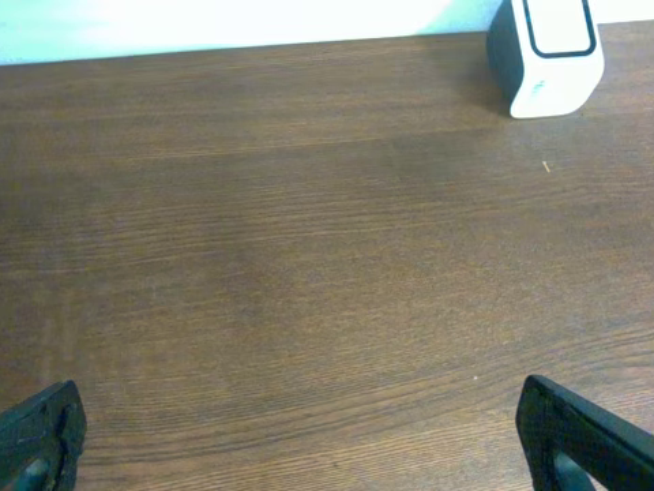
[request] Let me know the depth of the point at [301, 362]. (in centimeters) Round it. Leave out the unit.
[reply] 36
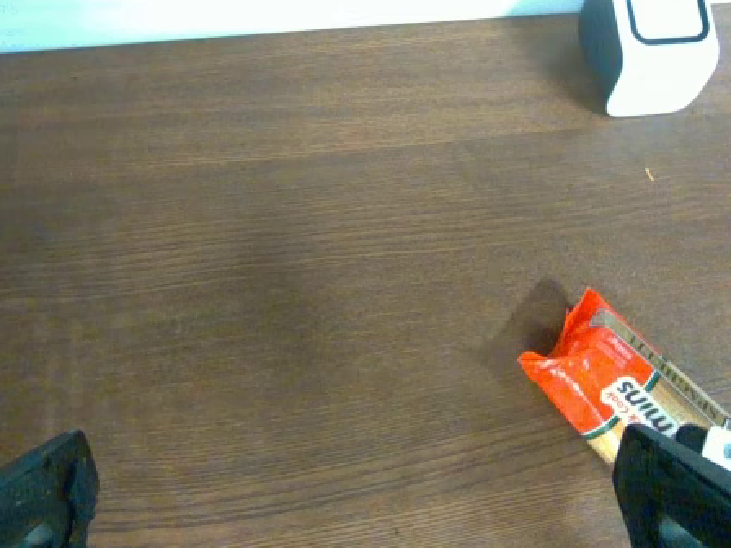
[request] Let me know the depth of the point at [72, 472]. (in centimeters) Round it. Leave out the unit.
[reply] 9
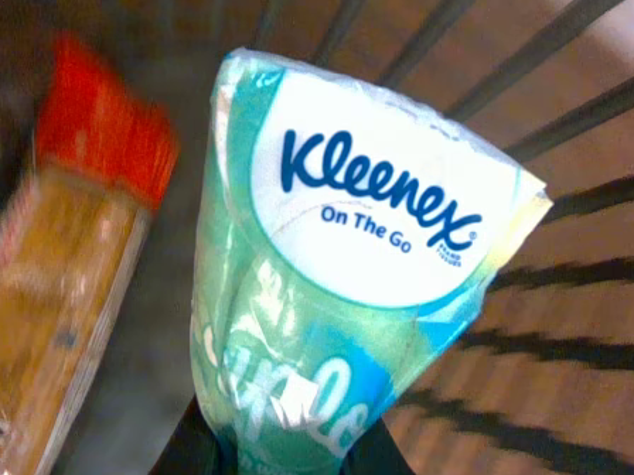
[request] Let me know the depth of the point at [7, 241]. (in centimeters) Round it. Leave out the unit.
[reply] 20
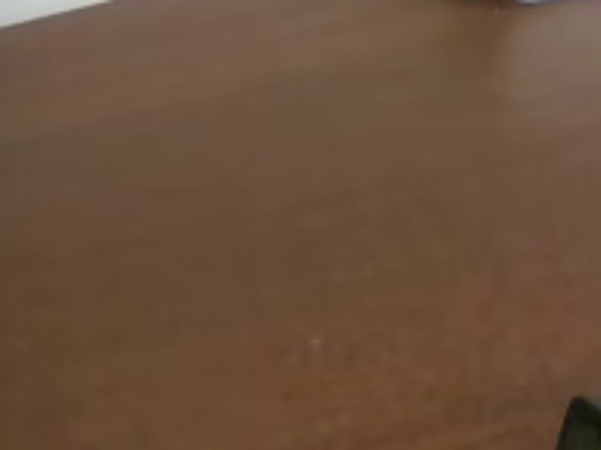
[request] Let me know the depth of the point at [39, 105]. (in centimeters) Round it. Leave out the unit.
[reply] 51
